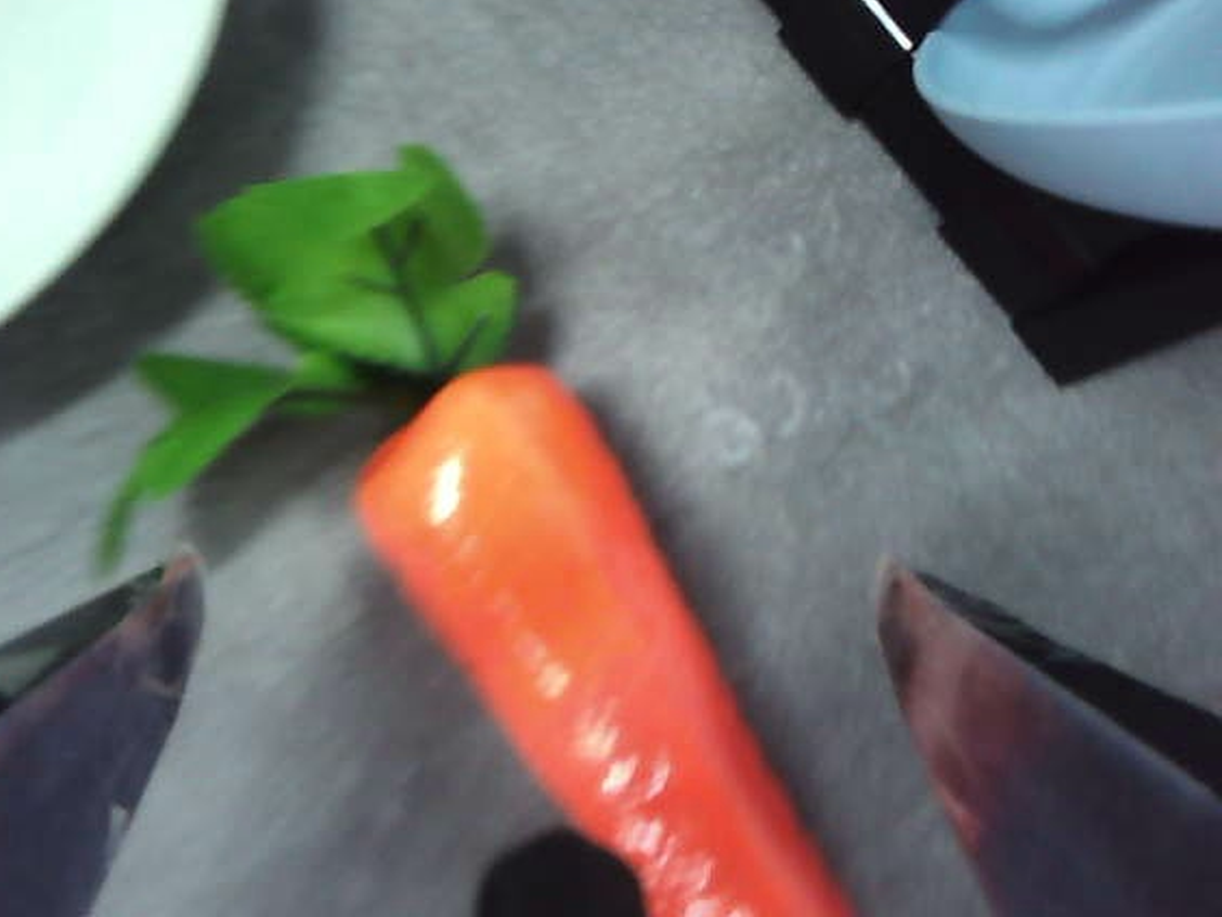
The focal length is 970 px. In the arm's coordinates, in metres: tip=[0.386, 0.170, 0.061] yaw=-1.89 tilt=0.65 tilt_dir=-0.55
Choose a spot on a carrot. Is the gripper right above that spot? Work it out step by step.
Carrot: at (562, 636)
Going straight down, the gripper lands at: (532, 586)
Gap right in the picture ≈ 0.005 m
Gap up in the picture ≈ -0.007 m
Picture right, in the arm's axes = (cos(yaw), sin(yaw)) = (cos(-1.89), sin(-1.89)) = (-0.314, -0.949)
Picture up, in the arm's axes = (-sin(yaw), cos(yaw)) = (0.949, -0.314)
Move = gap right × picture right + gap up × picture up = 0.005 × (-0.314, -0.949) + (-0.007) × (0.949, -0.314) = (-0.008, -0.003) m
Goal = tip + move = (0.386, 0.170) + (-0.008, -0.003) = (0.378, 0.167) m
Length of the move = √((-0.008)² + (-0.003)²) = 0.009 m
Lined up (within 0.02 m)? 0.009 < 0.02, so yes
